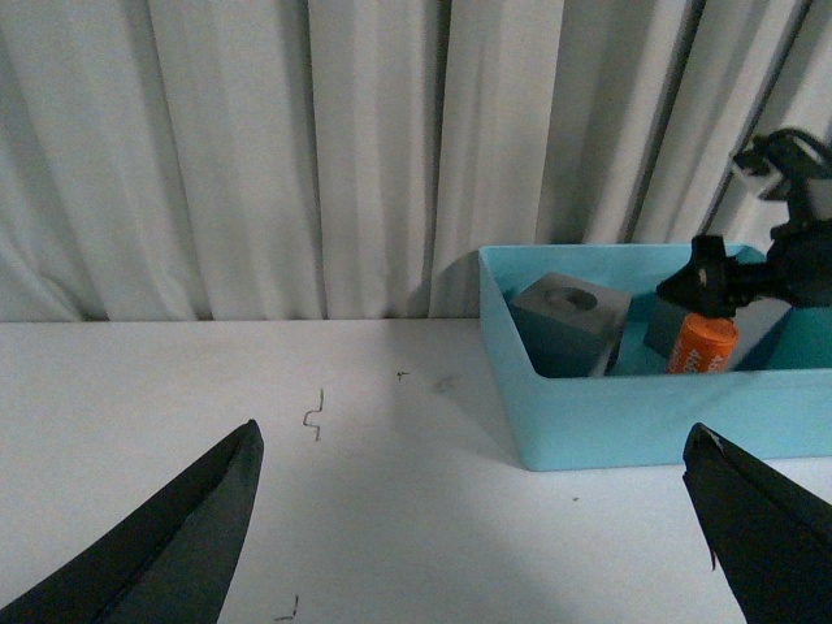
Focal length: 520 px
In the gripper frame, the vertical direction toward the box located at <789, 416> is down.
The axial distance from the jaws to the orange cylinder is 11.1 inches.
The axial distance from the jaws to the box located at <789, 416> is 9.4 inches.
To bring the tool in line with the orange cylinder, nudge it right.
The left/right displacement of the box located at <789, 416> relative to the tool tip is 11.4 inches to the right.
